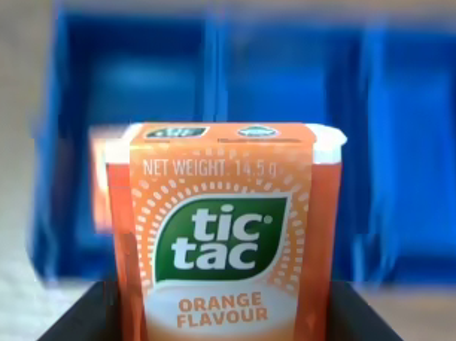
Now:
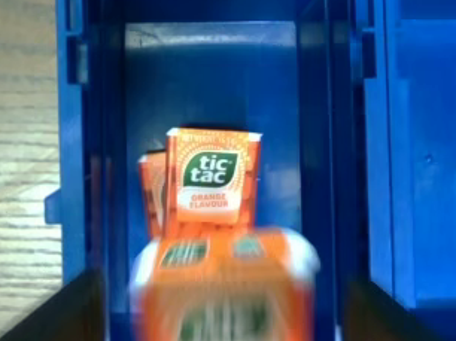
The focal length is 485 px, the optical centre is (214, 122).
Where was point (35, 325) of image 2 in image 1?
on the gripper
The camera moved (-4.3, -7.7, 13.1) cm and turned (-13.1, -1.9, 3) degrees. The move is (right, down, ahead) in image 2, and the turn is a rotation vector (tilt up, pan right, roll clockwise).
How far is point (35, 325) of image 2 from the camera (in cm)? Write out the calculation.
Match in image 1: it moves with the camera, so can't triangulate
Estimated depth ≈ 7.3 cm
